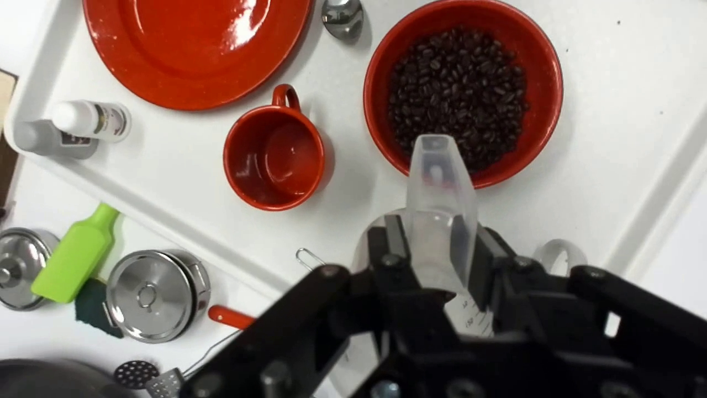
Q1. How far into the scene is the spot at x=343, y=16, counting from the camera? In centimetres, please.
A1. The spot at x=343, y=16 lies at roughly 38.2 centimetres from the camera.

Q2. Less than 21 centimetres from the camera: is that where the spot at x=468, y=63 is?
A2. no

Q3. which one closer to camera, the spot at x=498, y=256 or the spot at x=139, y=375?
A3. Measured from the camera, the closer of the spot at x=498, y=256 and the spot at x=139, y=375 is the spot at x=498, y=256.

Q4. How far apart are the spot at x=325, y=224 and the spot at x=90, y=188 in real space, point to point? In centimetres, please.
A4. Going straight from the spot at x=325, y=224 to the spot at x=90, y=188 covers 26.7 centimetres.

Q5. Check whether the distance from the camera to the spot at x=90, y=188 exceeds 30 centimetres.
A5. yes

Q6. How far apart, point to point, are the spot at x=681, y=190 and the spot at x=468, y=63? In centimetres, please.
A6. Going straight from the spot at x=681, y=190 to the spot at x=468, y=63 covers 21.9 centimetres.

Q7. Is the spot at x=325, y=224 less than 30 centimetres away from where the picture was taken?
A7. no

